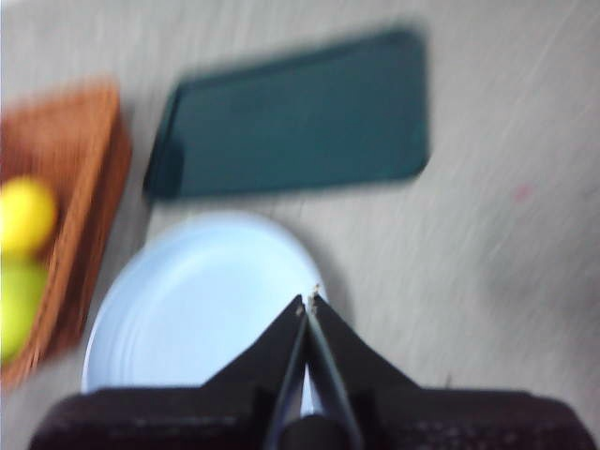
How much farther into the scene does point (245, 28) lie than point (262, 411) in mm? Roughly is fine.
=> 383 millimetres
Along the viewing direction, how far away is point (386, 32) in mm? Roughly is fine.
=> 367 millimetres
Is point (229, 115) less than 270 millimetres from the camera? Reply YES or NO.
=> NO
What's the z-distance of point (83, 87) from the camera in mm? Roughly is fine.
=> 420 millimetres
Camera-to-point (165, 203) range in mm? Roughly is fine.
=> 396 millimetres
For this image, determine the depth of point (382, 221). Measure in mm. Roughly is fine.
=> 310 millimetres
